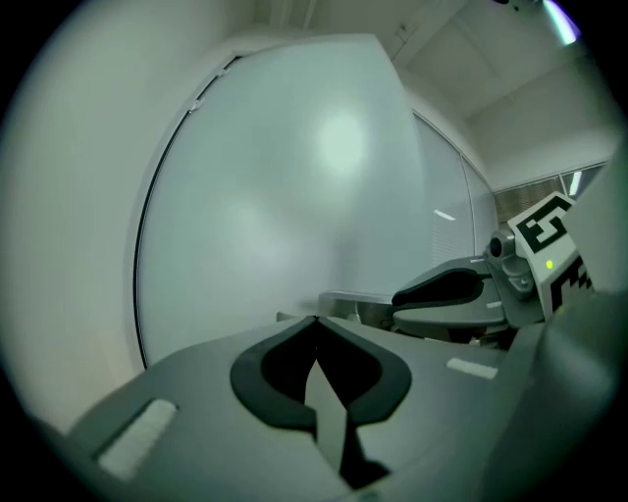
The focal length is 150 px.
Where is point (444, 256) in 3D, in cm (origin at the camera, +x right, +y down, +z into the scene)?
(83.1, 5.0, 76.4)

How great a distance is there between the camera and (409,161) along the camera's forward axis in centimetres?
71.6

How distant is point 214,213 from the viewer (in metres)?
0.454

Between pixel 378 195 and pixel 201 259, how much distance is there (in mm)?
758

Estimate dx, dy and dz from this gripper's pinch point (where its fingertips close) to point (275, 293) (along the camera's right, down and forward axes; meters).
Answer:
(-0.147, 0.106, 0.391)

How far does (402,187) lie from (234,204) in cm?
79.4

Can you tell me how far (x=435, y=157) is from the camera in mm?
813

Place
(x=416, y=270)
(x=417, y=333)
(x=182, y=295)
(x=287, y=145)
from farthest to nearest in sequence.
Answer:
1. (x=416, y=270)
2. (x=287, y=145)
3. (x=182, y=295)
4. (x=417, y=333)

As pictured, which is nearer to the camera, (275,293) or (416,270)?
(275,293)

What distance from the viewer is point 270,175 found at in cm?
51.8

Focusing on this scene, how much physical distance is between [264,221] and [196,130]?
52.4cm

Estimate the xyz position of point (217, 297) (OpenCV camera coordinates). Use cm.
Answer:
(-33.3, 16.8, 44.1)

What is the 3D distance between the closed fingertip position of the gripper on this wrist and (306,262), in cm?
43.1

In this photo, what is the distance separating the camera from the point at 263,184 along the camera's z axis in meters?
0.509

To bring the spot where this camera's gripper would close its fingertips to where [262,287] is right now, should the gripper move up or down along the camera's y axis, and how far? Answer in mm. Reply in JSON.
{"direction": "down", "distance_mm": 83}

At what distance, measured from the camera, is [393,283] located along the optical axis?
0.632 m

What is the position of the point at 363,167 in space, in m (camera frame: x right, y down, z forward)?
(0.228, -0.380, 0.620)

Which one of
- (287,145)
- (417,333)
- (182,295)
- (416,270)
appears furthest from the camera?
(416,270)

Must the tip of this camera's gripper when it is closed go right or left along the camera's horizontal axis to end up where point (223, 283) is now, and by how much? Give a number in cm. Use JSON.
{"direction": "left", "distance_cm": 31.9}

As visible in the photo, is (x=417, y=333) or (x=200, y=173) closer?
(x=417, y=333)

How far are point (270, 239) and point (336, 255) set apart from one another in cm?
25.4

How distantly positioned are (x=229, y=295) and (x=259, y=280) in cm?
11.9

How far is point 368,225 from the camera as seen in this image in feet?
1.967

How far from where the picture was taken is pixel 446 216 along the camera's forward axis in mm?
791

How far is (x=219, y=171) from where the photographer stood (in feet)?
1.515

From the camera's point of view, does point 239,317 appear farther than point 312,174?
No

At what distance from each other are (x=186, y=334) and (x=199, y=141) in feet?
2.471
